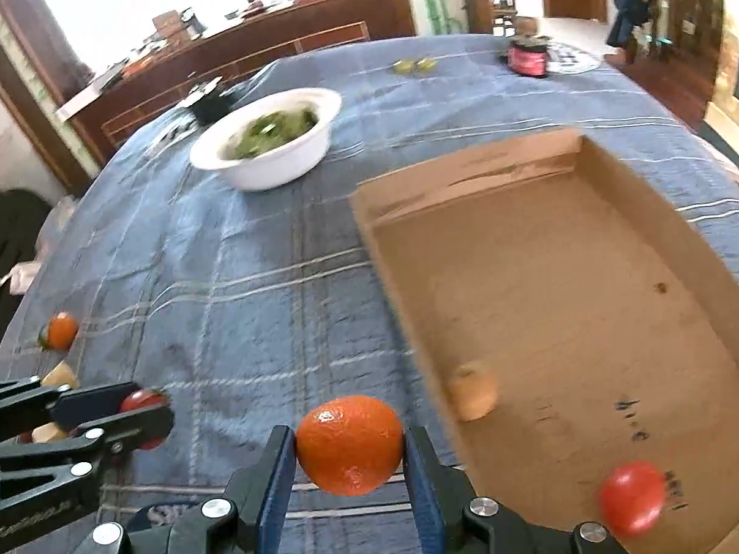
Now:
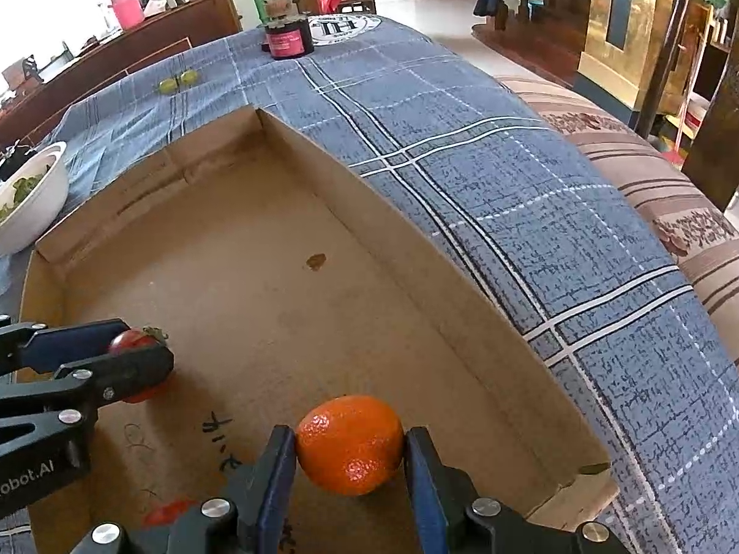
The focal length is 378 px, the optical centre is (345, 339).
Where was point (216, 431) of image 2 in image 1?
[623, 408]
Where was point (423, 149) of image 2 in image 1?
[694, 212]
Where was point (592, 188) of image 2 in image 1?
out of view
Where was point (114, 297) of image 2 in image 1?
[472, 268]
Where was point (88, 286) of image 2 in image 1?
[424, 248]
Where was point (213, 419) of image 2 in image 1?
[619, 398]
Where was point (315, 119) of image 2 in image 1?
hidden
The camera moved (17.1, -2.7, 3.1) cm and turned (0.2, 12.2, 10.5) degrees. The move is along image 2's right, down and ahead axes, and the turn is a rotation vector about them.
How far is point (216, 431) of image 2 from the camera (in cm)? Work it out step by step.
In image 1: (623, 408)
Lens distortion: too large to triangulate
Estimated depth ~ 15.5 cm
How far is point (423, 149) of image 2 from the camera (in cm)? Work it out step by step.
In image 1: (694, 212)
Lens distortion: too large to triangulate
Estimated depth ~ 22.8 cm
